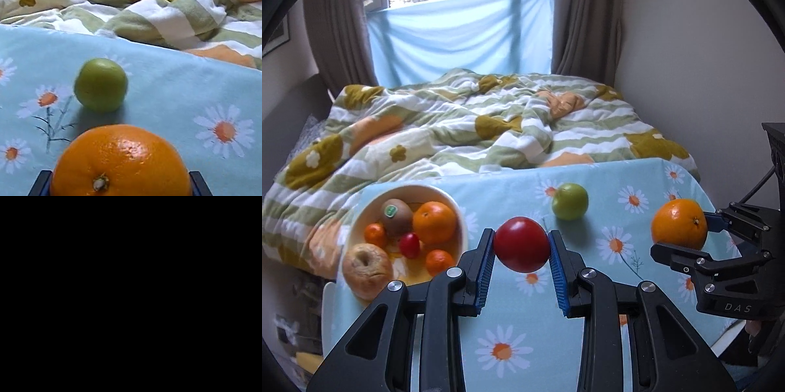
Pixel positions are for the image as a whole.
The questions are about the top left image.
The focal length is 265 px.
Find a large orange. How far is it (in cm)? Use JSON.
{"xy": [121, 193], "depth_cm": 8.6}
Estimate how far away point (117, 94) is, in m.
0.245
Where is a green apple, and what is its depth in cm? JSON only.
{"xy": [101, 85], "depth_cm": 23.9}
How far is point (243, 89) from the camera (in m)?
0.268
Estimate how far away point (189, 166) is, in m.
0.229
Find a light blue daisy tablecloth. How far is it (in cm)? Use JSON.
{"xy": [161, 118], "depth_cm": 26.1}
